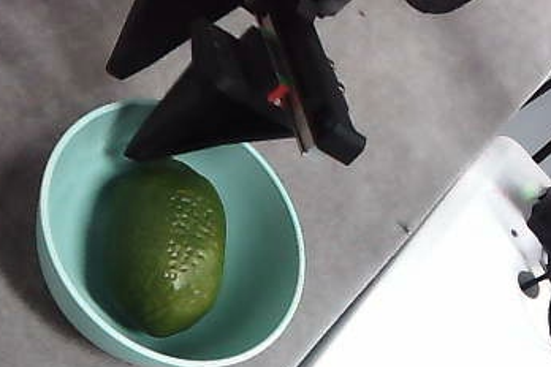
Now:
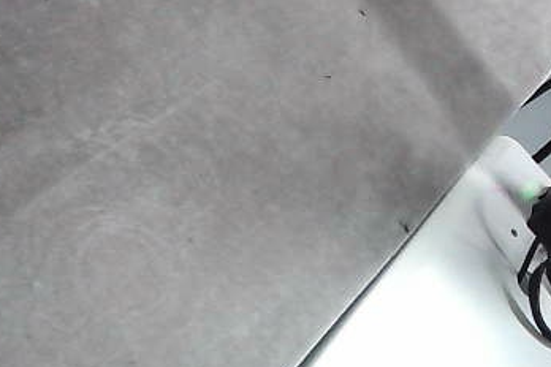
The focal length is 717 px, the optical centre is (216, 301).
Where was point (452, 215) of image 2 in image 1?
[451, 216]
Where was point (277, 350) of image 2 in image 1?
[277, 350]
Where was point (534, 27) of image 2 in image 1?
[534, 28]
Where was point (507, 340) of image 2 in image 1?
[507, 341]
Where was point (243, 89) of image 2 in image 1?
hidden
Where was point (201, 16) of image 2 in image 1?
hidden
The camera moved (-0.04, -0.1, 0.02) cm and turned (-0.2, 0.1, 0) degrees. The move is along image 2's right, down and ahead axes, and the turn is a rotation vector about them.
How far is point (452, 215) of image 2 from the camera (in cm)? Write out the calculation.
Same point in image 1: (451, 216)
Lens distortion: small
With the camera's turn undone = (451, 216) rotated by (0.2, -0.1, 0) degrees = (450, 214)
Parallax in x = 450 − 452 = -2 px, too small to triangulate
Depth by eye ≈ 47.0 cm
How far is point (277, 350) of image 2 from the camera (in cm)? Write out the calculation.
Same point in image 1: (277, 350)
Lens distortion: small
With the camera's turn undone = (277, 350) rotated by (0.2, -0.1, 0) degrees = (276, 347)
Parallax in y = 347 − 350 = -3 px, too small to triangulate
Depth by eye ≈ 36.7 cm
